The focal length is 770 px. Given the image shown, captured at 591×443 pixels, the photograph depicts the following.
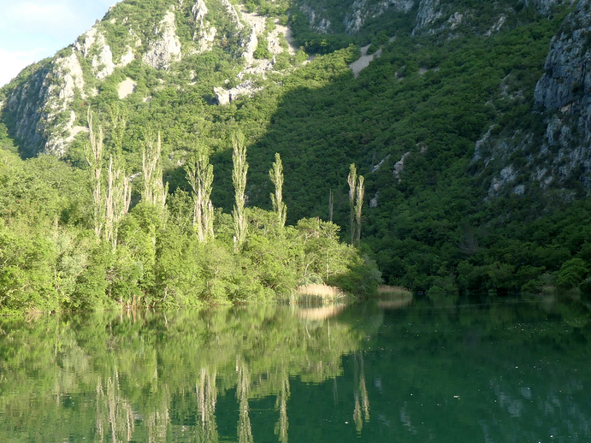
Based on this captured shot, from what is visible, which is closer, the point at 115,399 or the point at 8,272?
the point at 115,399

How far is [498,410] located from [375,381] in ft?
15.4

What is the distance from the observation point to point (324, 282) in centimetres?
7973

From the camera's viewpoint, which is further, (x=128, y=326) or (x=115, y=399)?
(x=128, y=326)

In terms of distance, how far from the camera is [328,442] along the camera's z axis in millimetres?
12113

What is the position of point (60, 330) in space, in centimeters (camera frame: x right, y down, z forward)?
(-1071, 498, 3503)

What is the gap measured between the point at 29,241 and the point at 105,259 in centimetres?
737

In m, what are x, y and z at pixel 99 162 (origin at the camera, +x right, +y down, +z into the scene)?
(-14.05, -4.23, 55.51)

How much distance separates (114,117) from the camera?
202 ft

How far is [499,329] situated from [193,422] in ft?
76.7

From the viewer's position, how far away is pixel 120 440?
12.2 m

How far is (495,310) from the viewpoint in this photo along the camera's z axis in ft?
169

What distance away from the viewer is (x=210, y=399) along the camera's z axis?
16.2 meters

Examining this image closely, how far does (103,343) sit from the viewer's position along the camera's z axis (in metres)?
28.7

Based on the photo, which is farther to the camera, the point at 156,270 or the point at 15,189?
the point at 15,189

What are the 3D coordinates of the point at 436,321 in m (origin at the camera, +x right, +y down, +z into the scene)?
(7.83, 5.56, 42.80)

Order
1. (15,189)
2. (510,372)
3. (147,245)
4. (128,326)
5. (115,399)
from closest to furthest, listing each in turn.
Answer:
(115,399) < (510,372) < (128,326) < (147,245) < (15,189)

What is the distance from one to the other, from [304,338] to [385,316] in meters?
17.7

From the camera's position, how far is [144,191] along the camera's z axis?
2471 inches

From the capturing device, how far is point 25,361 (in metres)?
22.7

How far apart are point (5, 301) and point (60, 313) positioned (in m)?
4.87

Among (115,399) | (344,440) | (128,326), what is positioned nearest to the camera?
(344,440)

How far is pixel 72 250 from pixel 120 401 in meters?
30.2
